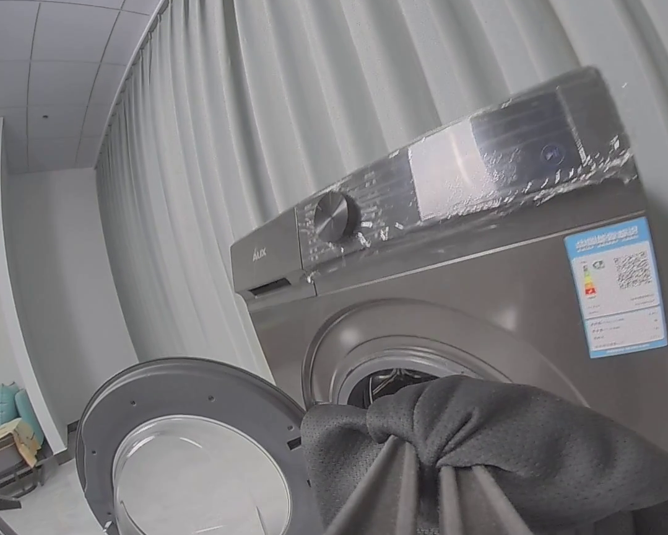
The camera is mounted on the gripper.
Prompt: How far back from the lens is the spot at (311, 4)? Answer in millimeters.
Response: approximately 992 millimeters

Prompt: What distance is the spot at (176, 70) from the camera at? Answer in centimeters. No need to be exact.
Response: approximately 180 centimeters

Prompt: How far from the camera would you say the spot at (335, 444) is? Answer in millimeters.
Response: approximately 95 millimeters

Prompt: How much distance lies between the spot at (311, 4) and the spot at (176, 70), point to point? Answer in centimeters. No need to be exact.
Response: approximately 125 centimeters

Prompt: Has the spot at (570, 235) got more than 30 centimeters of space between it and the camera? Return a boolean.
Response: false

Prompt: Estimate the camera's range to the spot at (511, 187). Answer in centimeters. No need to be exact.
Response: approximately 23 centimeters

